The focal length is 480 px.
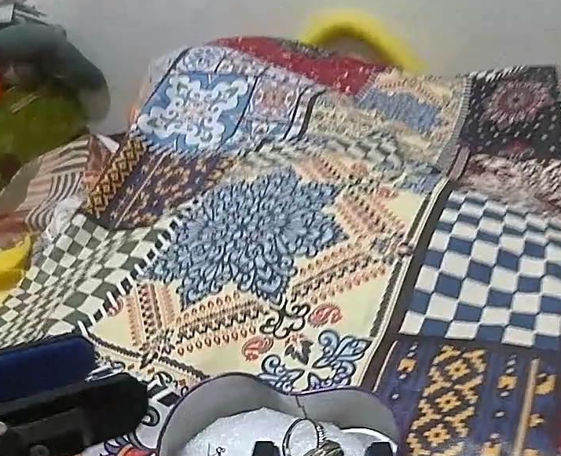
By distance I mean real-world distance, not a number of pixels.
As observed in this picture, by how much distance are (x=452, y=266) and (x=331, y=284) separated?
0.07 metres

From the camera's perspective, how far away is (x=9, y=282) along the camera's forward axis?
0.56 m

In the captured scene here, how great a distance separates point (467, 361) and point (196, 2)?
146.6cm

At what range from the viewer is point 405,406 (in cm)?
20.2

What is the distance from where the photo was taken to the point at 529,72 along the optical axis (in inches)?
24.04

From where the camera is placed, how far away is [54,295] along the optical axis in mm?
406

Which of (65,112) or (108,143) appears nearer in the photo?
(108,143)

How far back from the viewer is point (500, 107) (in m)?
0.59

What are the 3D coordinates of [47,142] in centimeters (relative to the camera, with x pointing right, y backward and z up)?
(-82.3, -158.6, 34.0)

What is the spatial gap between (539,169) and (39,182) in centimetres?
105.0

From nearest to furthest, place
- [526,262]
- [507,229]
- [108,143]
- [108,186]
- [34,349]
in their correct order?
[34,349], [526,262], [507,229], [108,186], [108,143]

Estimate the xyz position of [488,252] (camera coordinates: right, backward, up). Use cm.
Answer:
(12.0, -26.4, -1.1)

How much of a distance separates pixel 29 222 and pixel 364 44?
3.178 feet

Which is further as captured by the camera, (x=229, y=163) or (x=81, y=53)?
(x=81, y=53)

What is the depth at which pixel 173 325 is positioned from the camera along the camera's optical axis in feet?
0.88

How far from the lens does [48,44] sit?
1482 millimetres

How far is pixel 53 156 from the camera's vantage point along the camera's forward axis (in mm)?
1122

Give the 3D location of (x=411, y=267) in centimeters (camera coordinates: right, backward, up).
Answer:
(7.3, -26.5, -2.1)

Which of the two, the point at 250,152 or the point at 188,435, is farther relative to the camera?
the point at 250,152

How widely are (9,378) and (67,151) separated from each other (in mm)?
1063

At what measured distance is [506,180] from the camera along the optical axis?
18.00 inches

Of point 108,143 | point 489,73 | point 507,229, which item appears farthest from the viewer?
point 108,143

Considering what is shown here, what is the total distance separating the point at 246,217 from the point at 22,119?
1.49 meters
